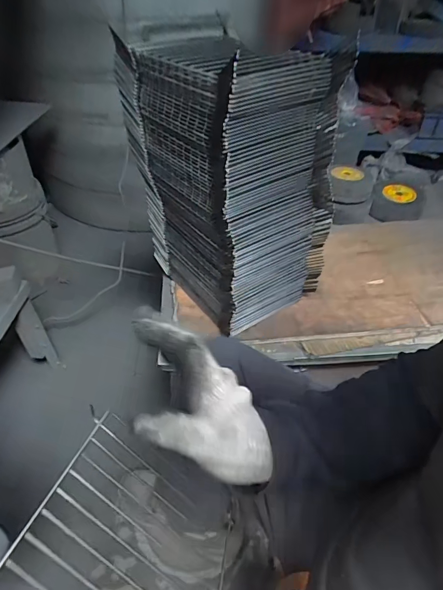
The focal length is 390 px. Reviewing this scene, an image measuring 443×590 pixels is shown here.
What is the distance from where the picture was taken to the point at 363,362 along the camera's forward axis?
2.458 ft

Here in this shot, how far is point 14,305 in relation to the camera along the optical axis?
103.7cm

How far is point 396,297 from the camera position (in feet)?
2.727

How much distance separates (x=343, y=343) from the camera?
73.7 cm

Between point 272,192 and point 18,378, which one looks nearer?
point 272,192

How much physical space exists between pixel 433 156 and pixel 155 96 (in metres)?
1.955

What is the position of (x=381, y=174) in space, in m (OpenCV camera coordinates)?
(0.774, -0.582, 1.879)

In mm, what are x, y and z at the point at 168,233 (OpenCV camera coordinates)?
(-104, -122, 766)

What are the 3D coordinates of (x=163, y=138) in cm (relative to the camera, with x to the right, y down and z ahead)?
(-9.0, -24.4, 60.6)

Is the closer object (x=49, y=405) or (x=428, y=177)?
(x=49, y=405)

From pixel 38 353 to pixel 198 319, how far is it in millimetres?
662

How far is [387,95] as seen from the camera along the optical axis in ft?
6.881

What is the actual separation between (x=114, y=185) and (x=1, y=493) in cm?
123.0

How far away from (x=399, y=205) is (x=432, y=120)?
151.4cm

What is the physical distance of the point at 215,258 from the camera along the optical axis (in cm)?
65.0

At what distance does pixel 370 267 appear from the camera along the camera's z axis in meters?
0.900

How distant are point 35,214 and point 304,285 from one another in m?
1.002

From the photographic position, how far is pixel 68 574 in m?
0.812

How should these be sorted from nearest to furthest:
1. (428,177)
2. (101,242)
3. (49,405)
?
1. (49,405)
2. (101,242)
3. (428,177)

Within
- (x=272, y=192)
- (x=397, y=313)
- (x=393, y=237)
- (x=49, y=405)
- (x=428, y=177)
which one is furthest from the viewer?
(x=428, y=177)

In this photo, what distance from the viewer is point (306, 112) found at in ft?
1.911

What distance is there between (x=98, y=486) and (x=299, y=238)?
699 mm

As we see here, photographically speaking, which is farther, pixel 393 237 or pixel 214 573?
pixel 393 237
